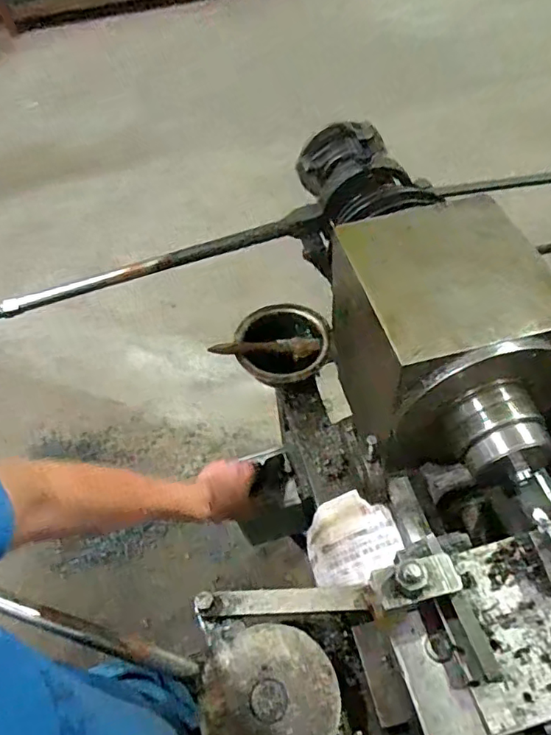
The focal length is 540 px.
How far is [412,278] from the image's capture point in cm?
44.0

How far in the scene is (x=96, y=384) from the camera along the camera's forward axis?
6.101ft

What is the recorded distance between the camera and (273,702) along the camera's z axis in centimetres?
38.5

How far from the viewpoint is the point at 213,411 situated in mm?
1684

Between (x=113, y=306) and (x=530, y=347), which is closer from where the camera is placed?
(x=530, y=347)

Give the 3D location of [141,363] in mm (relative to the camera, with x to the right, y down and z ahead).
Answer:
(-456, -14, 1850)

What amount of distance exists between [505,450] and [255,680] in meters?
0.250

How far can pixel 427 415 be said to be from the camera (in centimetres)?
44.5

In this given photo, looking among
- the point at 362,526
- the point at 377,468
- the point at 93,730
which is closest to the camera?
the point at 93,730

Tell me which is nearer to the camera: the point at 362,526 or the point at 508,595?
the point at 508,595

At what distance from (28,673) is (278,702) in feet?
0.601

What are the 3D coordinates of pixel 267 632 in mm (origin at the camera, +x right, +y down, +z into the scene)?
(-6, 203, 415)

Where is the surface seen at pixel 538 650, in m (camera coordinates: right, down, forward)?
(0.178, 0.191, 0.366)

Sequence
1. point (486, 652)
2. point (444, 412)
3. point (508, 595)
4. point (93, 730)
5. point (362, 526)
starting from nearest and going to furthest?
1. point (93, 730)
2. point (486, 652)
3. point (508, 595)
4. point (444, 412)
5. point (362, 526)

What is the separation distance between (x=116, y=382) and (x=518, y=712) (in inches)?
65.53

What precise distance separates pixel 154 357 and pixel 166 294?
358mm

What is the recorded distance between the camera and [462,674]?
0.357 metres

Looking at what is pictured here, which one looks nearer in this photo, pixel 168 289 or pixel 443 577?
pixel 443 577

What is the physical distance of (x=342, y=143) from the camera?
676 millimetres

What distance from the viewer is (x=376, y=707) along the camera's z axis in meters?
0.393

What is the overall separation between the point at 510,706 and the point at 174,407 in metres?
1.443

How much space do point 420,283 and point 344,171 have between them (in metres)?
0.237

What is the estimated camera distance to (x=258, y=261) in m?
1.991
